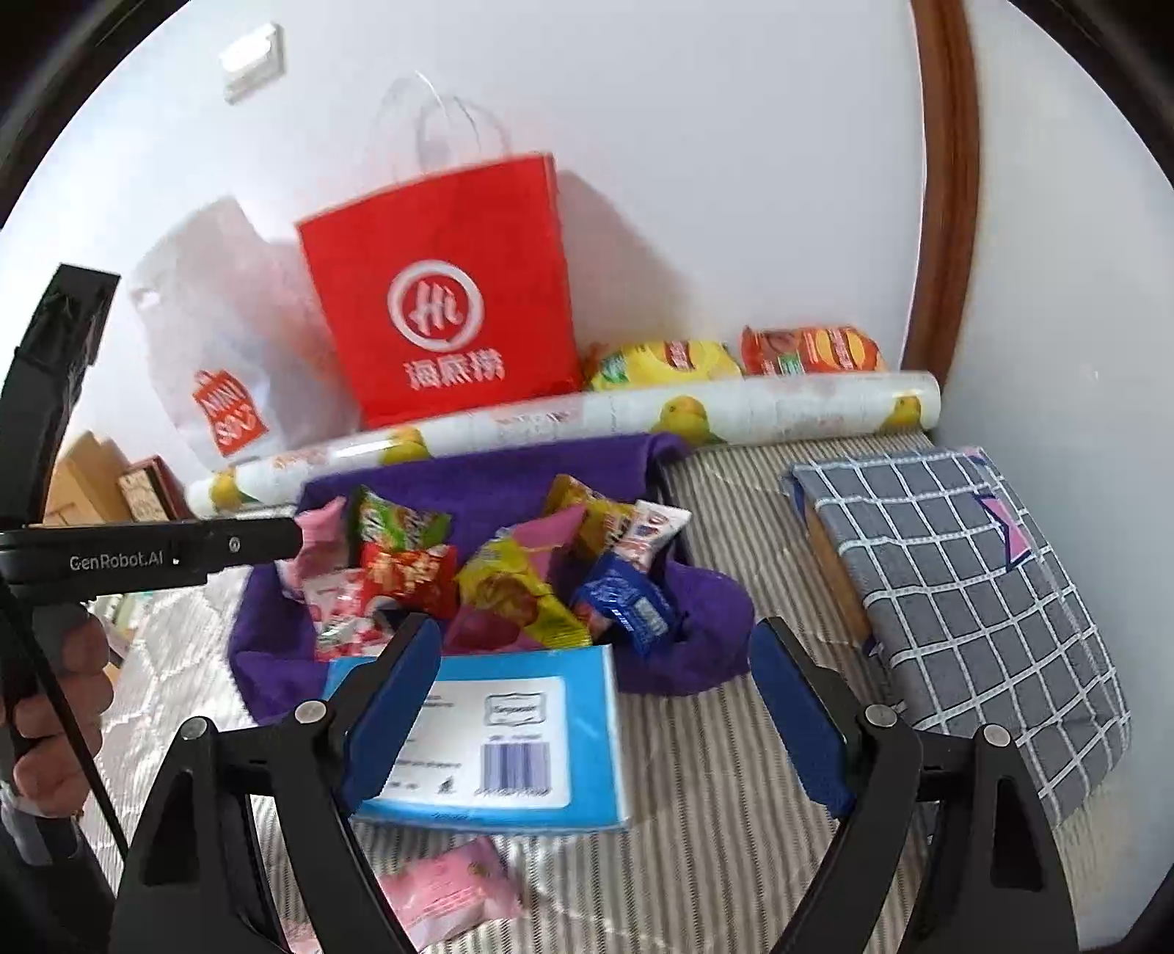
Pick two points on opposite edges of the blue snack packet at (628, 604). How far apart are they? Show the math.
Physical span ≈ 5.6 cm
Edges: (590, 573), (670, 637)
Apparent span = √((670 − 590)² + (637 − 573)²) = 102 px
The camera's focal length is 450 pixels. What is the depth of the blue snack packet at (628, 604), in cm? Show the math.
Depth = focal length × physical span ÷ apparent span = 450 × 5.6 ÷ 102 = 24.7 cm
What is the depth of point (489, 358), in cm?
38.9
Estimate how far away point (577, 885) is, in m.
0.166
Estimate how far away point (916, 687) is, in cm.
18.7
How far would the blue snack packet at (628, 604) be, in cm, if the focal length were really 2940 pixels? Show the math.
Depth = focal length × physical span ÷ apparent span = 2940 × 5.6 ÷ 102 = 161.4 cm
